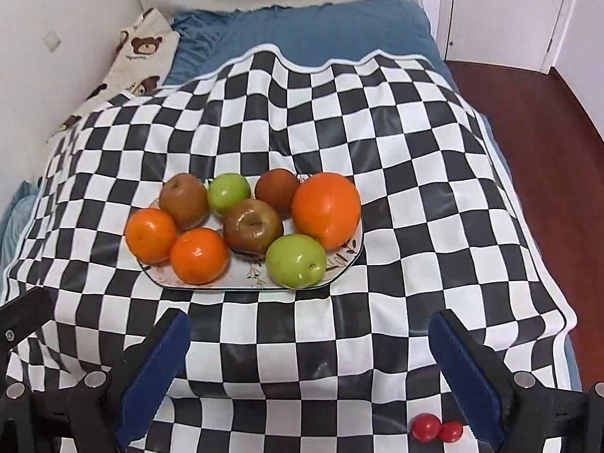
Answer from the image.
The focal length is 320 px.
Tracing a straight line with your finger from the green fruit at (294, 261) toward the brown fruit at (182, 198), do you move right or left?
left
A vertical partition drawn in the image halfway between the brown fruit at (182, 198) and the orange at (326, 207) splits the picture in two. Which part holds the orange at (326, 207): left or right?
right
